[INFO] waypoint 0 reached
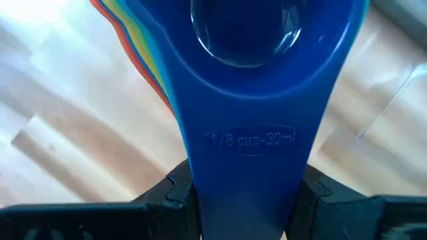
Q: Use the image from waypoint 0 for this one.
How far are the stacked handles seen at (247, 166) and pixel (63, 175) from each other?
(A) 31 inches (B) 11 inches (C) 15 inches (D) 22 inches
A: B
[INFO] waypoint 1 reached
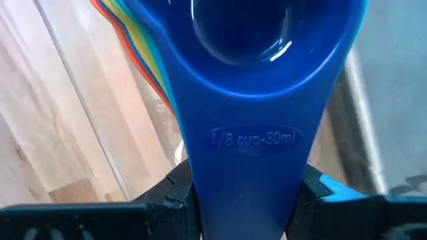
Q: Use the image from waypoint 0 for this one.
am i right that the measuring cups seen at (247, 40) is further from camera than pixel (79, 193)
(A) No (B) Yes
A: A
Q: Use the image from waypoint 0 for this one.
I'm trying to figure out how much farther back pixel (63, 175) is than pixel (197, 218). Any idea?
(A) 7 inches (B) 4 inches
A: A
